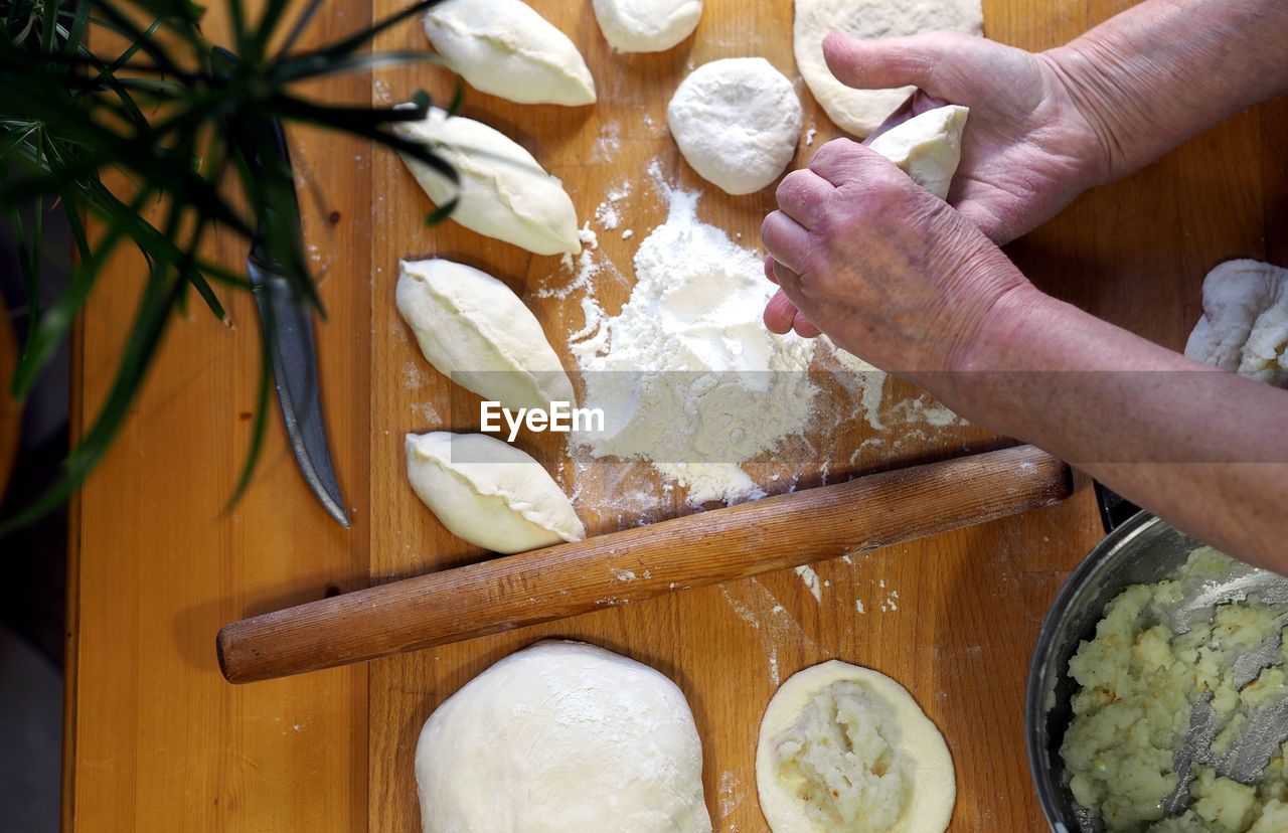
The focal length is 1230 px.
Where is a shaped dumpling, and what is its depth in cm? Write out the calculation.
Pixel: (493, 184)
Edge pixels: (400, 121), (580, 248)
Size in pixels = √((580 - 400)² + (248 - 121)²) = 220 px
True size ≈ 11.2 cm
Distance = focal length × true size / size in pixels = 1230 × 11.2 / 220 = 62.6 cm
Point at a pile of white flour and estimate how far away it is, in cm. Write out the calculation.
Pixel: (695, 362)
Edge pixels: (680, 192), (706, 501)
Size in pixels = √((706 - 680)² + (501 - 192)²) = 310 px
True size ≈ 16.0 cm
Distance = focal length × true size / size in pixels = 1230 × 16.0 / 310 = 63.5 cm
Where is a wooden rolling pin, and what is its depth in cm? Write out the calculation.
Pixel: (642, 561)
Edge pixels: (223, 658), (1067, 472)
Size in pixels = √((1067 - 223)² + (658 - 472)²) = 864 px
True size ≈ 42.3 cm
Distance = focal length × true size / size in pixels = 1230 × 42.3 / 864 = 60.2 cm
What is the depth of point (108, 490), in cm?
65.3
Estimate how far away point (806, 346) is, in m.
0.636
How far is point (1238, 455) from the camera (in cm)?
47.9
